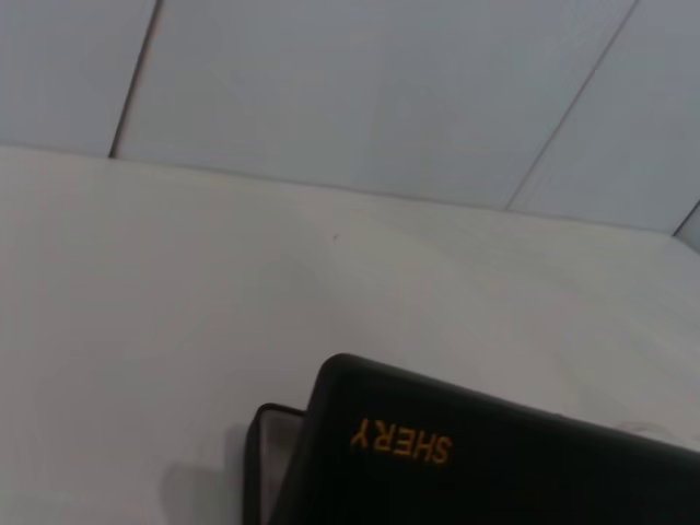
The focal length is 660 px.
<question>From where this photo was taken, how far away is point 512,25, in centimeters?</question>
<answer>48.4 cm</answer>
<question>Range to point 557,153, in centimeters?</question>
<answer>60.4 cm</answer>
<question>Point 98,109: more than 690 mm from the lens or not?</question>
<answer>No</answer>
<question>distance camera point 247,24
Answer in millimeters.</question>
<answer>398 mm</answer>
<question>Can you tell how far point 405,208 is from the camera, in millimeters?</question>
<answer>547 mm</answer>
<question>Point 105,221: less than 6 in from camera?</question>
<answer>No</answer>
